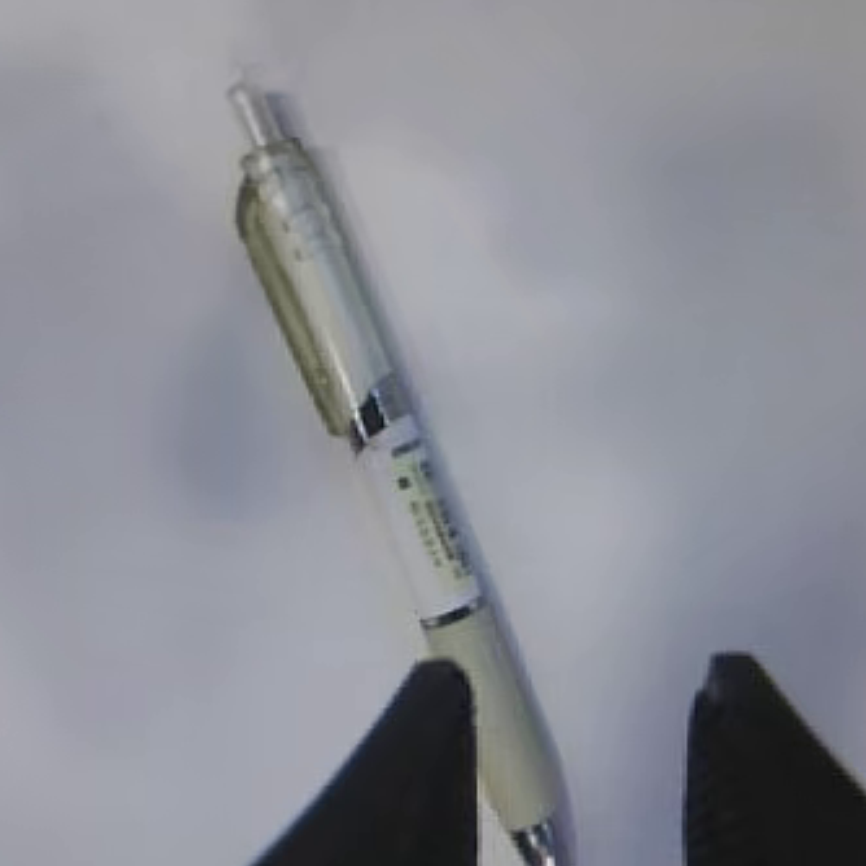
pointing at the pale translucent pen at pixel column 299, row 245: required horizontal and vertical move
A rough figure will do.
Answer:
4 centimetres to the left and 1 centimetre up, roughly.
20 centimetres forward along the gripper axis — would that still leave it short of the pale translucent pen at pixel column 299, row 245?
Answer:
Nope.
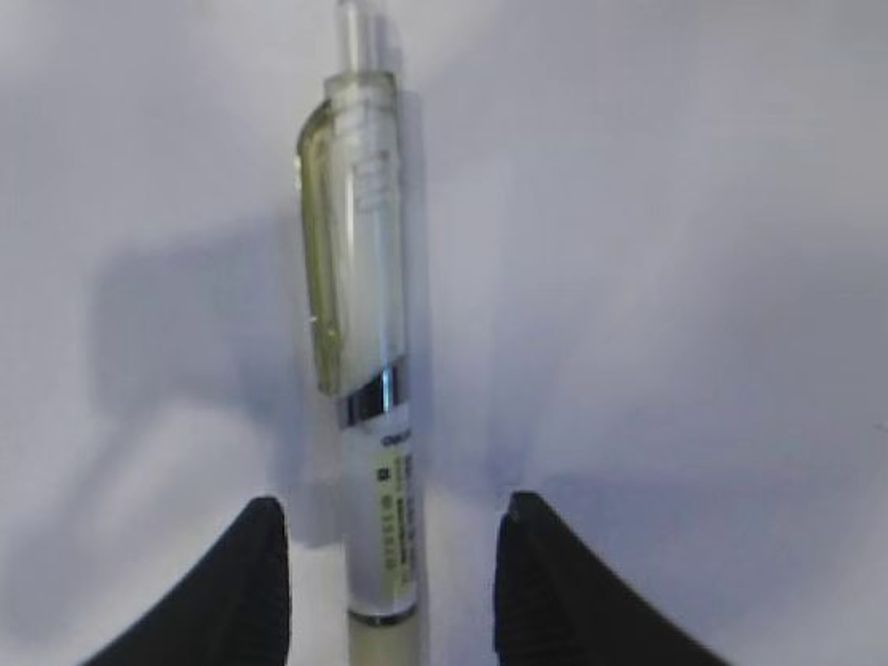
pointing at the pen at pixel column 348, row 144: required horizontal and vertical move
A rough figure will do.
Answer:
1 centimetre to the left and 5 centimetres up, roughly.
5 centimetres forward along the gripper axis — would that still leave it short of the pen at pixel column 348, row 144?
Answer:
Nope.
